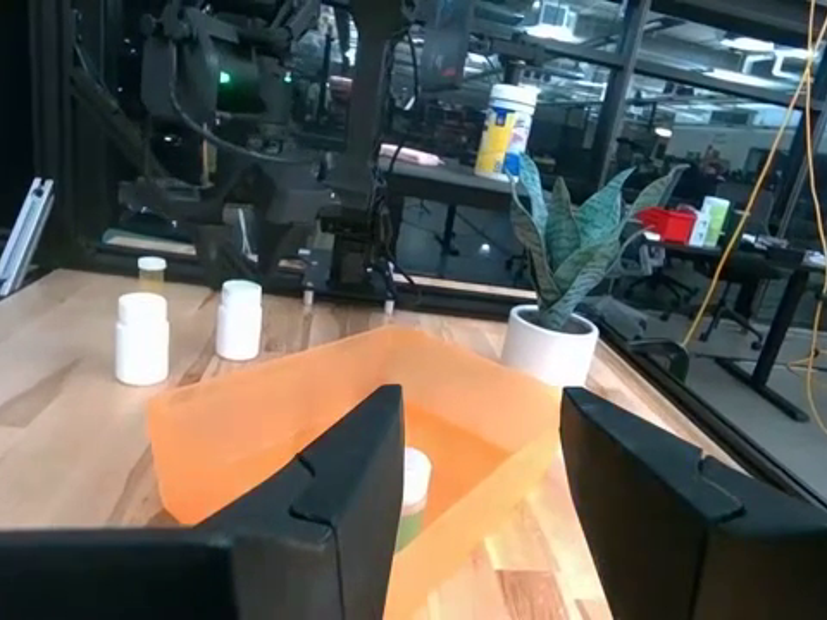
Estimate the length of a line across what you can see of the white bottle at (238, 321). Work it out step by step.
Actual size: about 3.9 cm
Endpoints: (217, 321), (261, 321)
Size in the image = 261 - 217 = 44 px
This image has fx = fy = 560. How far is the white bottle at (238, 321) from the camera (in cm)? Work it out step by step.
Depth = focal length * actual size / size in the image = 560 * 3.9 / 44 = 49.6 cm
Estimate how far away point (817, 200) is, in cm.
343.7
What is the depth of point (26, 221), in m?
0.610
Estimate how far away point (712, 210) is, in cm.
243.6
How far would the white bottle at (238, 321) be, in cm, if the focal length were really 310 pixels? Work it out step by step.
Depth = focal length * actual size / size in the image = 310 * 3.9 / 44 = 27.5 cm
